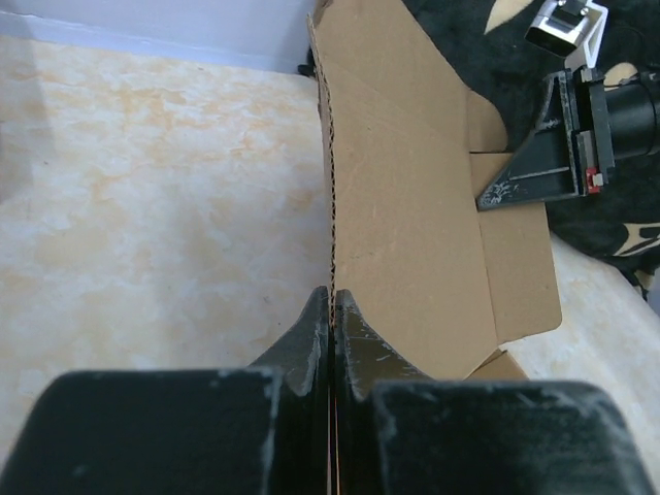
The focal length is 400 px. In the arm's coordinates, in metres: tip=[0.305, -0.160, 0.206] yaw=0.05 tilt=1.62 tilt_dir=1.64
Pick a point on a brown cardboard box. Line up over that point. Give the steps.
Brown cardboard box: at (452, 281)
Where the gripper would land: (238, 448)
Error right in the picture: about 0.114 m
Error up in the picture: about 0.092 m
Picture right, in the arm's axes = (cos(yaw), sin(yaw)) = (cos(0.05), sin(0.05)) = (0.999, 0.050)
Picture up, in the arm's axes = (-sin(yaw), cos(yaw)) = (-0.050, 0.999)
Move = error right * picture right + error up * picture up = 0.114 * (0.999, 0.050) + 0.092 * (-0.050, 0.999) = (0.109, 0.098) m
New position = tip + move = (0.305, -0.160) + (0.109, 0.098) = (0.414, -0.062) m
Length of the move = sqrt(0.109^2 + 0.098^2) = 0.147 m
Already lined up (within 0.02 m)? 0.147 >= 0.02, so no
